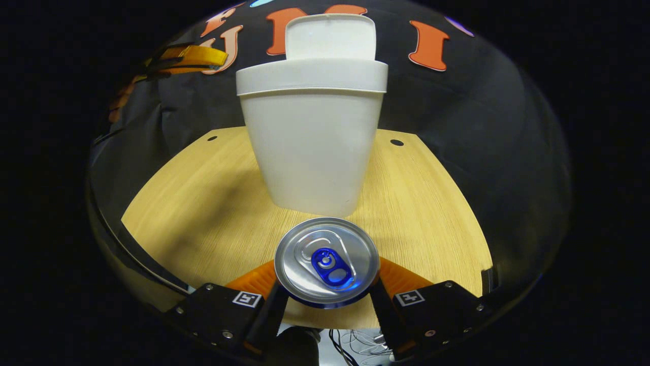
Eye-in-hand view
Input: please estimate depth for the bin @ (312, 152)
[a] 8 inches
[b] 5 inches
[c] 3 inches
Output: [a]
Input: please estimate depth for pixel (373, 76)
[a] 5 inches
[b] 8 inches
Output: [a]
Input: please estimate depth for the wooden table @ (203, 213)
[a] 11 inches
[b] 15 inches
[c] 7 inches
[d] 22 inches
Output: [a]
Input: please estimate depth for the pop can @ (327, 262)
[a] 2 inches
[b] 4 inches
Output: [b]
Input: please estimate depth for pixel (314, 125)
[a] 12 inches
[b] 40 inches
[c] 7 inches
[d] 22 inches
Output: [c]
